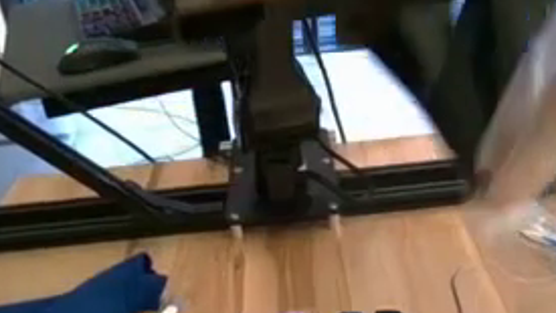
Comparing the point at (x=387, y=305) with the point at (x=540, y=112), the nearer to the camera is the point at (x=540, y=112).
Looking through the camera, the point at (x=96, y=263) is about 69.5 centimetres away.
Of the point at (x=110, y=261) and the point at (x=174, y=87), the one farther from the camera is the point at (x=174, y=87).
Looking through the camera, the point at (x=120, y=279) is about 62.9 centimetres away.
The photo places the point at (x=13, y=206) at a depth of 79.0 centimetres.
